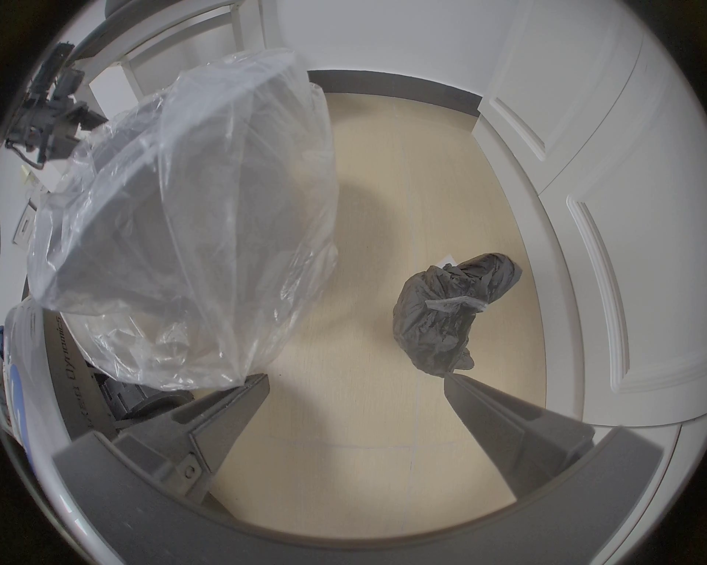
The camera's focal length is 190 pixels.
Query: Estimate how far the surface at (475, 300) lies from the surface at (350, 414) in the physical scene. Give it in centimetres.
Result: 20.6
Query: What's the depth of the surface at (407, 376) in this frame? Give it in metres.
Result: 0.235
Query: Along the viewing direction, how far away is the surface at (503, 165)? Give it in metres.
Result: 0.358
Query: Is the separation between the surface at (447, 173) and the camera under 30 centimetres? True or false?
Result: false
